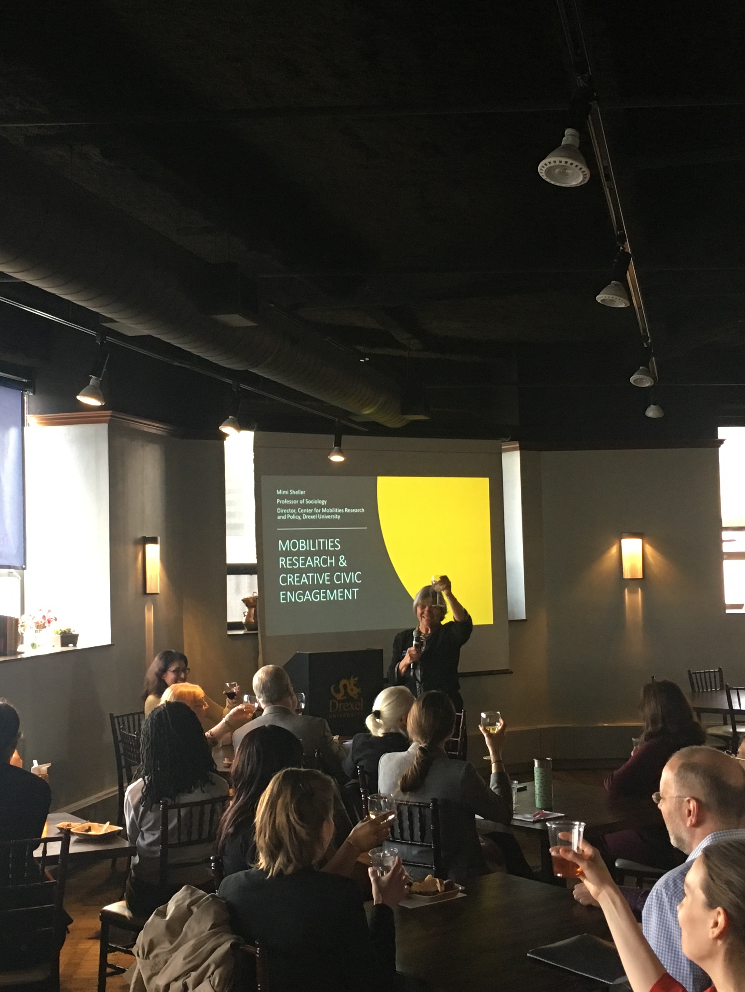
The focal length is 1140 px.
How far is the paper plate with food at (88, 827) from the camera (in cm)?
499.2
